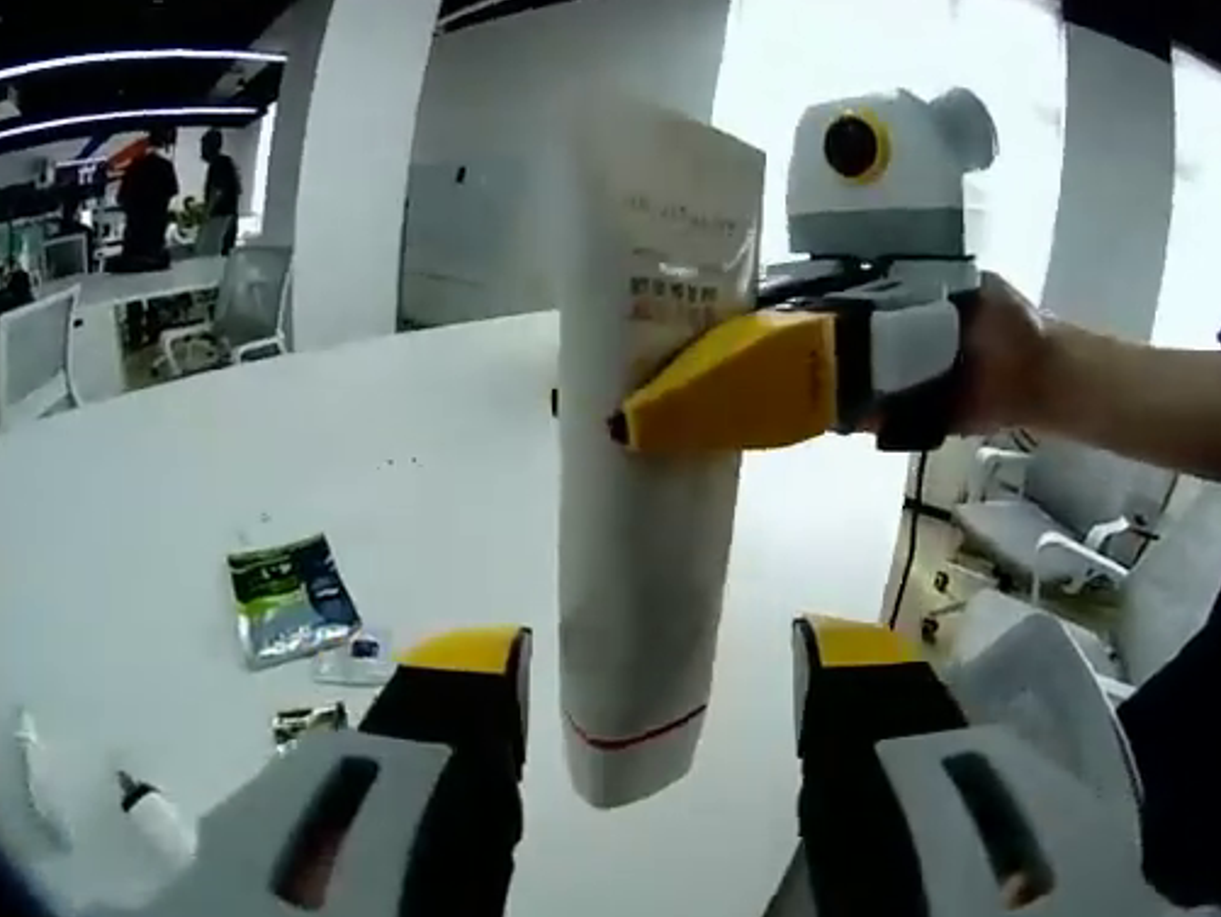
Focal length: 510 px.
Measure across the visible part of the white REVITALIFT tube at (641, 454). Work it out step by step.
True span ≈ 3.8 cm
Opposite edges: (563, 449), (738, 462)
Span in pixels = sqrt((738 - 563)^2 + (462 - 449)^2) = 175 px
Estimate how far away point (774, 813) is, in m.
0.255
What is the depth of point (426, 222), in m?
3.365
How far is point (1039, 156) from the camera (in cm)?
167.7
